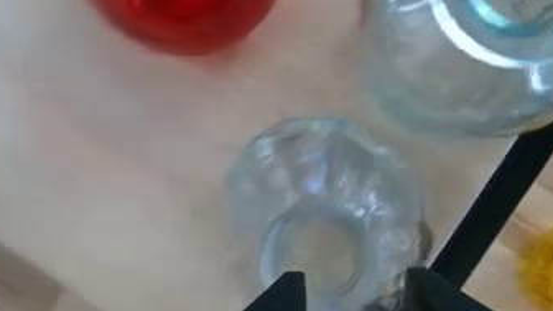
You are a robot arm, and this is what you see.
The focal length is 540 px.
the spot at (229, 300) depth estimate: 0.20 m
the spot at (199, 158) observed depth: 0.21 m
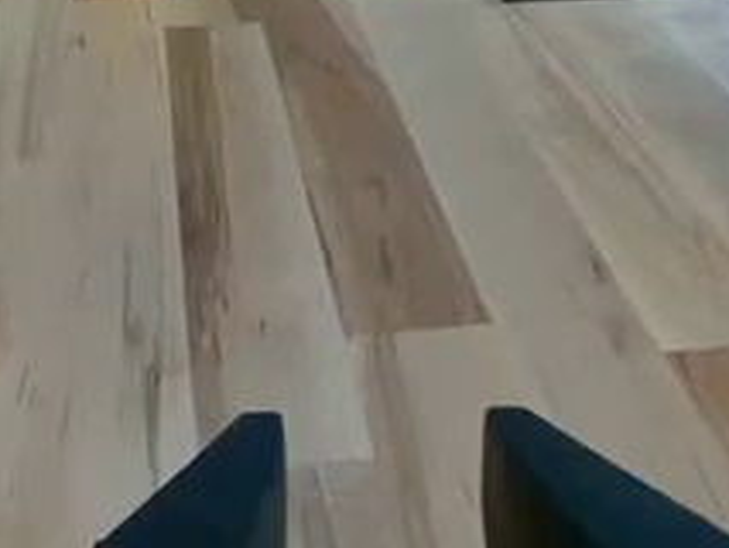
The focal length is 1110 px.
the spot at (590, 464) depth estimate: 0.09 m
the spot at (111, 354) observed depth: 0.31 m
